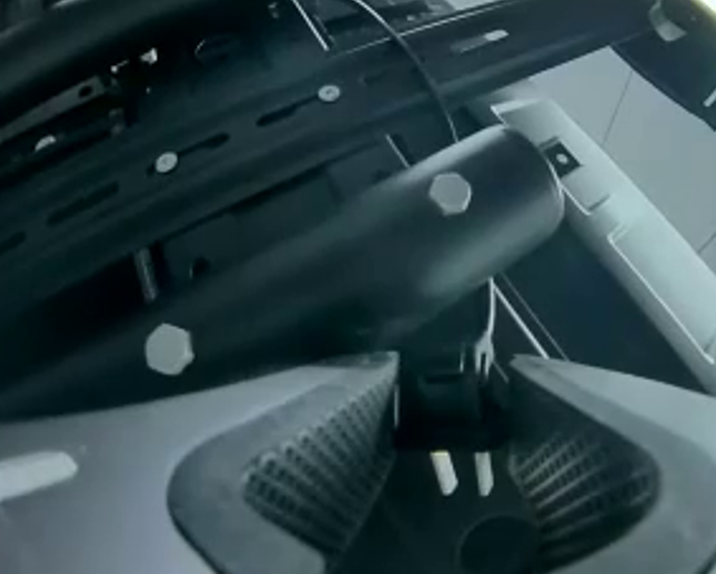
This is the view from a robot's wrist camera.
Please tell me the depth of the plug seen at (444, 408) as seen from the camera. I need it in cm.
11.2 cm
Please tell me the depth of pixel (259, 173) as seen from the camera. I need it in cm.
17.9 cm
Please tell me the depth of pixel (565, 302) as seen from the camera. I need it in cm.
24.0 cm
